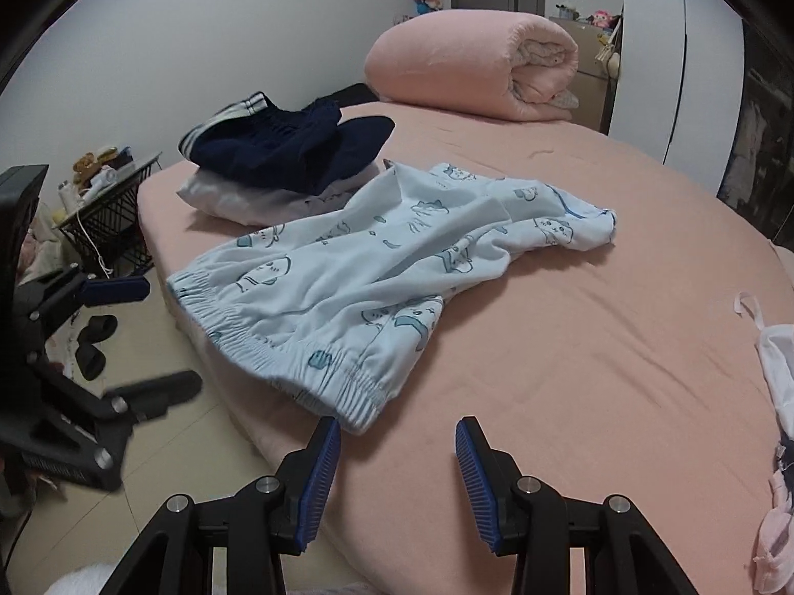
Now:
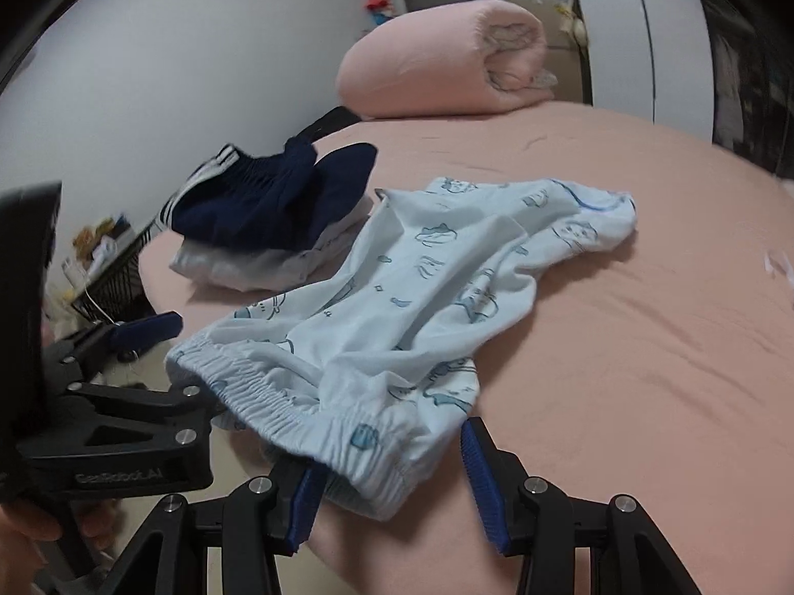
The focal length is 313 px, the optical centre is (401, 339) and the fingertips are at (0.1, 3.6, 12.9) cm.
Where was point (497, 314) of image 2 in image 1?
[471, 271]
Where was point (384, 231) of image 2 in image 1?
[385, 196]
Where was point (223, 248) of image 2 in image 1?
[235, 182]
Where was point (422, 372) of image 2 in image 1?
[396, 298]
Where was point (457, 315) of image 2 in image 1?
[435, 265]
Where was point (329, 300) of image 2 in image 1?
[325, 233]
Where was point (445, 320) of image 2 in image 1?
[424, 266]
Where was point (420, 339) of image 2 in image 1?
[401, 276]
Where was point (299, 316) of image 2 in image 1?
[296, 244]
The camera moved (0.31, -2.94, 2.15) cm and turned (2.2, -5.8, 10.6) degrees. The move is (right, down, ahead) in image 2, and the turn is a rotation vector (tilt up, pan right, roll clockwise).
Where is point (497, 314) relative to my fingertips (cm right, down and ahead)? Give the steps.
In image 1: (471, 271)
Lens distortion: small
With the camera's turn undone = (471, 271) rotated by (-2.2, 5.8, -10.6) degrees = (491, 267)
Shift in y = 267 − 314 = -47 px
Pixels from centre = 267 − 339 = -72 px
Depth = (focal length × move down − pixels from centre × move ahead) / shift = (313 × (-2.94) − (-72) × 2.15) / (-47) = (-920.22 − (-154.8)) / (-47) = -765.42 / (-47) = 16.3 cm
Right of the camera ≈ 5.2 cm
Down from the camera ≈ -1.4 cm
From the fingertips = (right, down, depth) − fingertips = (5.2, -1.4, 16.3) − (0.1, 3.6, 12.9) = (5.1, -5.0, 3.4) cm
Would closing now pinch that exact spot? no
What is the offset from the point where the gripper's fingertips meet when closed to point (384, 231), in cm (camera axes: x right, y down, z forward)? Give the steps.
In image 1: (385, 196)
Lens distortion: too large to triangulate
Depth by eye ≈ 24.9 cm
Right of the camera ≈ -1.4 cm
Down from the camera ≈ -9.0 cm
From the fingertips = (right, down, depth) − fingertips = (-1.4, -9.0, 24.9) − (0.1, 3.6, 12.9) = (-1.5, -12.6, 12.0) cm
Would closing now pinch that exact spot? no
